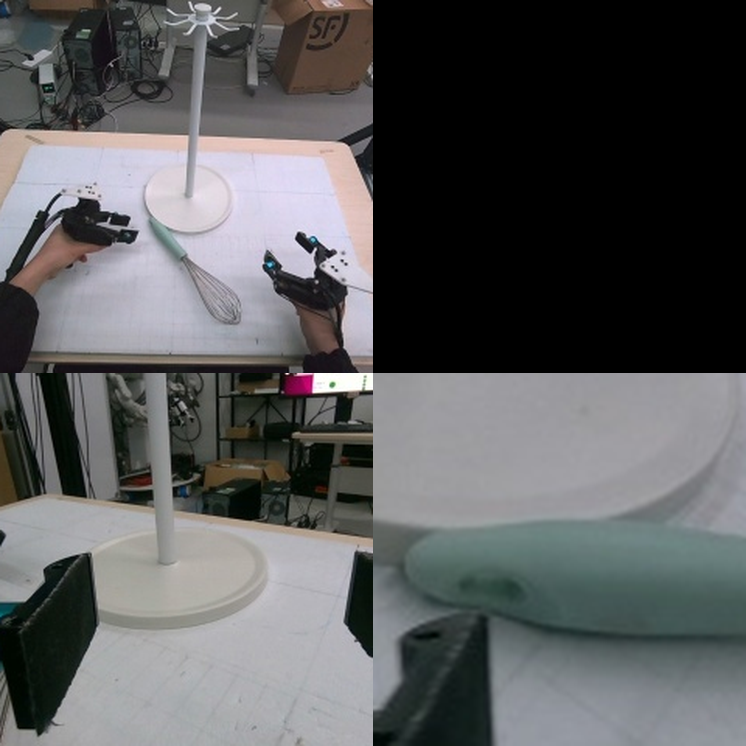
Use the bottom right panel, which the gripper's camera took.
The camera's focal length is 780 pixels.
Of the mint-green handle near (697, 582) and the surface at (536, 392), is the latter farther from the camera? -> Yes
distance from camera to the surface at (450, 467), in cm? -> About 18.6 centimetres
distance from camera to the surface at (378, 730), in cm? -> About 7.4 centimetres
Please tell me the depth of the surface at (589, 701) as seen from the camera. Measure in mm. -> About 167 millimetres
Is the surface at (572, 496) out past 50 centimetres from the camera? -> No
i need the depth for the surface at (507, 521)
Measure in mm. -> About 179 millimetres
